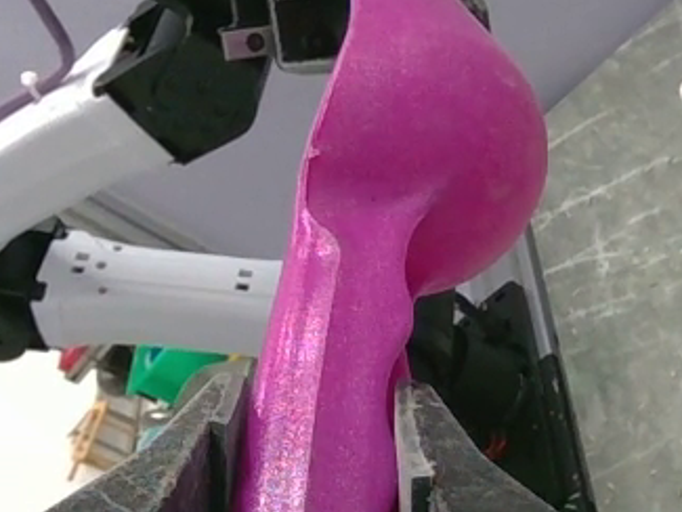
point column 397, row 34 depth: 17.6 cm
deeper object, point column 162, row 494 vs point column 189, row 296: point column 189, row 296
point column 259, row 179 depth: 86.6 cm
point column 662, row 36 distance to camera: 71.2 cm
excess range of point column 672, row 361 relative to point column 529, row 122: 35.7 cm
